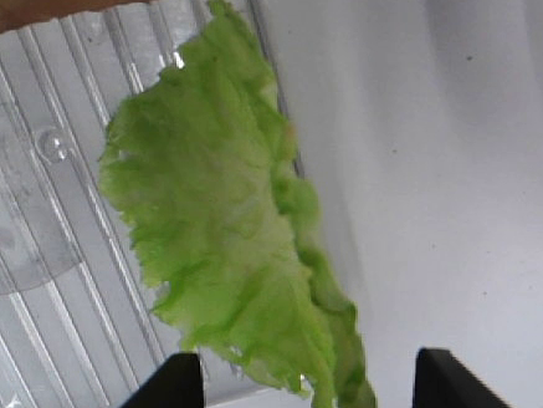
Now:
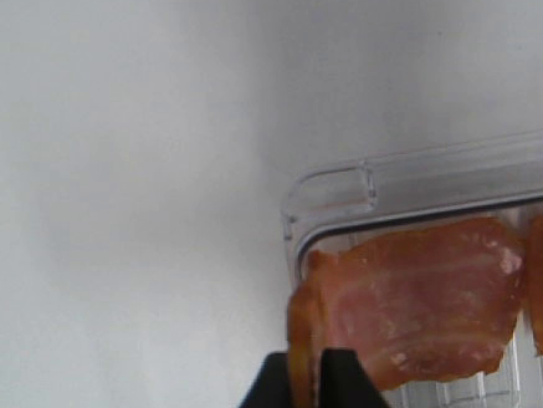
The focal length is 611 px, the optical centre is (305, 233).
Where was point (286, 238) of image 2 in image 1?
out of view
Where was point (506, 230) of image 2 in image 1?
out of view
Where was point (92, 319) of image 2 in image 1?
out of view
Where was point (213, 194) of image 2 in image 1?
out of view
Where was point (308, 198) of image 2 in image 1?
out of view
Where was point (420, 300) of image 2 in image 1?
out of view
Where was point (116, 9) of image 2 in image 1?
out of view
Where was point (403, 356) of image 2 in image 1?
out of view
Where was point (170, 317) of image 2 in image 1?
out of view
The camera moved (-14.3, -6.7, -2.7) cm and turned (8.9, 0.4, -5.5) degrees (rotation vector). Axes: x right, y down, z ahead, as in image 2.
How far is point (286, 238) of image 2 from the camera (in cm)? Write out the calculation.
Same point in image 1: out of view, so can't triangulate
Estimated depth ≈ 18.2 cm
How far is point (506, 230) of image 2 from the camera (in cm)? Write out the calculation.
Same point in image 1: out of view, so can't triangulate
Estimated depth ≈ 18.0 cm
